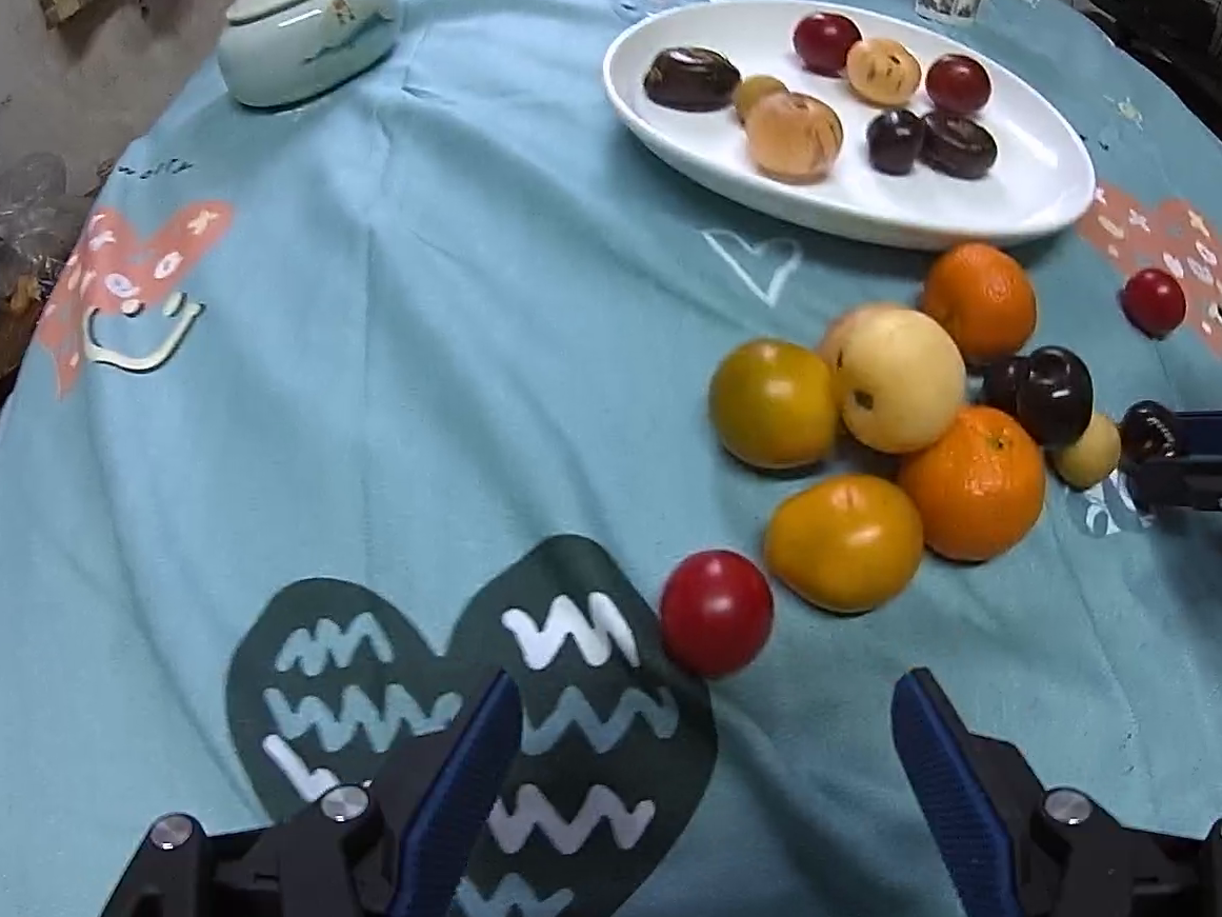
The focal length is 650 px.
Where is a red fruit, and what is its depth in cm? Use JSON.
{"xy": [718, 613], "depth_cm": 15.6}
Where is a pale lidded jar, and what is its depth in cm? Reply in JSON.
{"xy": [304, 39], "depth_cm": 26.0}
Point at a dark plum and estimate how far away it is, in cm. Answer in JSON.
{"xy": [1148, 430], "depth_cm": 19.4}
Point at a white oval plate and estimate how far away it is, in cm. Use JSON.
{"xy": [1040, 187], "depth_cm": 27.3}
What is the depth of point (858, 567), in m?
0.16
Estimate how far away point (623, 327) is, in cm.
22.0
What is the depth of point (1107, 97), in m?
0.36
